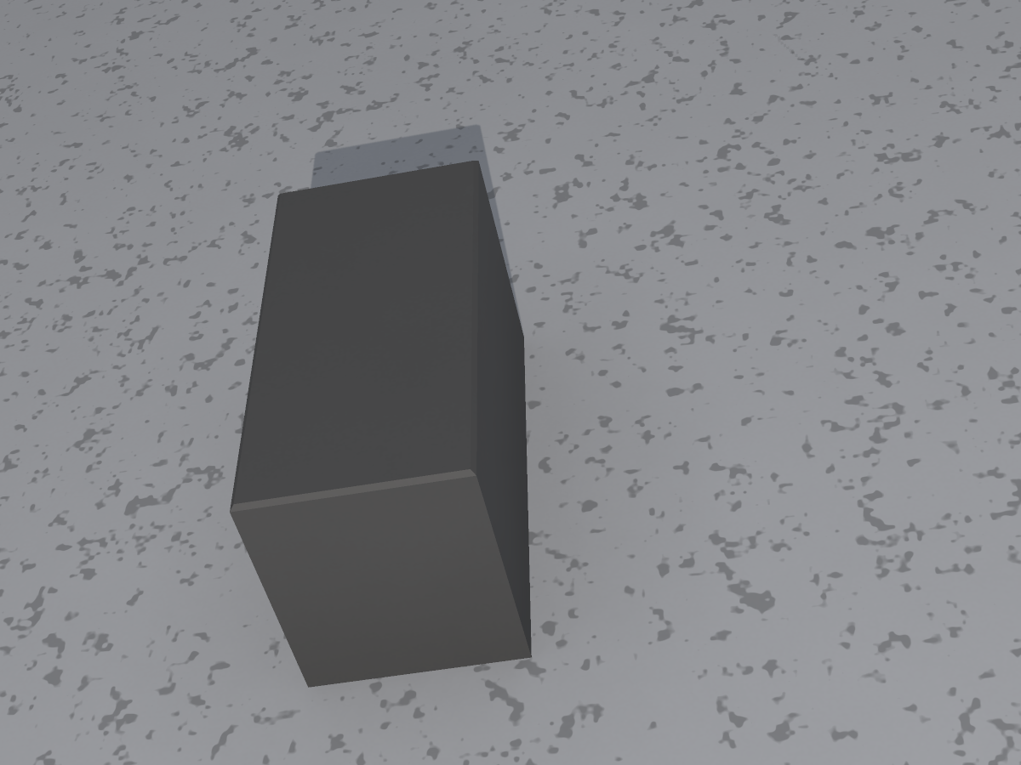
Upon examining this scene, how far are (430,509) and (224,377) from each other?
0.110 meters

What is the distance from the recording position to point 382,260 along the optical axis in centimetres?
30.5

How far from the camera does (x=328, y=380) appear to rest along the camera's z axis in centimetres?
28.4

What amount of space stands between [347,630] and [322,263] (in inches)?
2.62

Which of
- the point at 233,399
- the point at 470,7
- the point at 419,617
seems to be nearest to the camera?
the point at 419,617

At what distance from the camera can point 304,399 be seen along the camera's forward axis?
282 millimetres

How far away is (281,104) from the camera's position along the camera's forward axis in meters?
0.440

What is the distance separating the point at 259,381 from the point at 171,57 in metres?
0.208

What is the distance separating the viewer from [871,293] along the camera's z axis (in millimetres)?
343

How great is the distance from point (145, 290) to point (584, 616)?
14.8 cm

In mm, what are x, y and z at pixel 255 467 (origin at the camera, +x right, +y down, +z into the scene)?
(-40, 13, 272)

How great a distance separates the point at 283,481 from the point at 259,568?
1.7 cm

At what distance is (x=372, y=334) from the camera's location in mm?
291

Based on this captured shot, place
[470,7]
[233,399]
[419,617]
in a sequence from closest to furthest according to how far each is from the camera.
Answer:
[419,617], [233,399], [470,7]

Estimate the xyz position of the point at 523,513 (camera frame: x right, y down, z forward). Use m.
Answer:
(0.002, 0.024, 0.310)

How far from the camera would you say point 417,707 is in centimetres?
29.0

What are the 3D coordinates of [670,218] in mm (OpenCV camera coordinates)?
(35, -36, 374)

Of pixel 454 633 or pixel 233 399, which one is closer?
pixel 454 633

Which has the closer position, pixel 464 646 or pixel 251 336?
pixel 464 646

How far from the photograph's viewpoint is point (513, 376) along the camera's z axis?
0.326m

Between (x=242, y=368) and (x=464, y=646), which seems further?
(x=242, y=368)

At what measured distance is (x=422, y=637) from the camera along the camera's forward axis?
0.944ft

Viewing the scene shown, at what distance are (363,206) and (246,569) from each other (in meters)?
0.071
